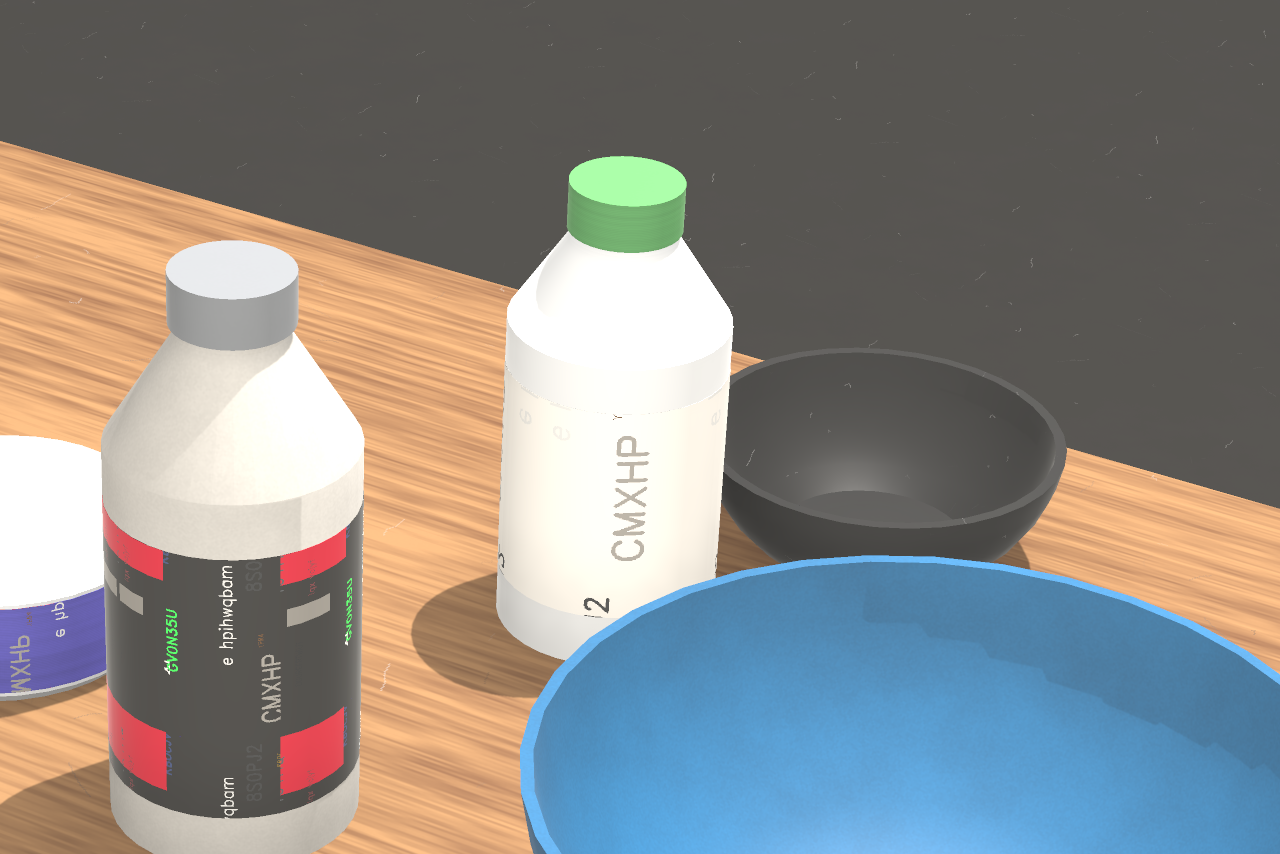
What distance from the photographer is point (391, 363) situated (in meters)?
1.072

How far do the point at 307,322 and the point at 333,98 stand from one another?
173.7 cm

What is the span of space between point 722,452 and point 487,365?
0.167m

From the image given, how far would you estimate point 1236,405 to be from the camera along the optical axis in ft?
7.977

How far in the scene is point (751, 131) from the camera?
2794mm

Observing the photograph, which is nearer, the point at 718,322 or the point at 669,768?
the point at 669,768

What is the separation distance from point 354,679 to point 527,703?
0.080 meters

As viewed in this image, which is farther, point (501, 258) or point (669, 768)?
point (501, 258)

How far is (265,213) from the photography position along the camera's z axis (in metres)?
2.619

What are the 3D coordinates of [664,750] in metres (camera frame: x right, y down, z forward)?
(0.006, 0.077, 0.833)

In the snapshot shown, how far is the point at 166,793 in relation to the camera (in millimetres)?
836

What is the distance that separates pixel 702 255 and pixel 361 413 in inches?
61.46

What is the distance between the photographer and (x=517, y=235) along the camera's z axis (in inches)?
102.67

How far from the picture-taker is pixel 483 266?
2.560 m

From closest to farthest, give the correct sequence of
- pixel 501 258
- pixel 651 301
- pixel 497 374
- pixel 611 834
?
pixel 611 834 < pixel 651 301 < pixel 497 374 < pixel 501 258

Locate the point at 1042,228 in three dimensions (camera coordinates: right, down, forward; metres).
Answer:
(0.305, -0.150, 2.665)

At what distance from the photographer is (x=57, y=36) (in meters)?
2.890
